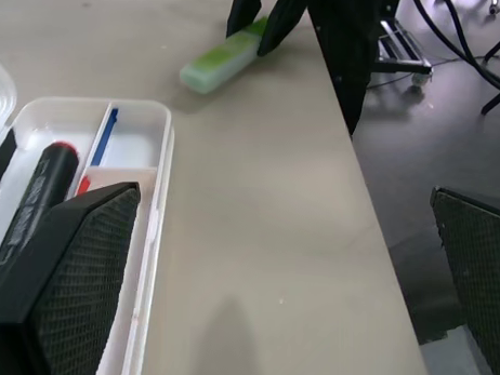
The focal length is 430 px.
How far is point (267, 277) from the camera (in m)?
0.208
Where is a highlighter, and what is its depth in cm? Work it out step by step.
Pixel: (220, 61)
Edge pixels: (221, 44), (239, 72)
Span in pixels = √((239 − 221)² + (72 − 44)²) = 33 px
Physical span ≈ 2.6 cm
Distance from the camera = focal length × physical span ÷ span in pixels = 430 × 2.6 ÷ 33 = 33.9 cm
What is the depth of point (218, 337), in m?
0.183
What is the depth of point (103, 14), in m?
0.407
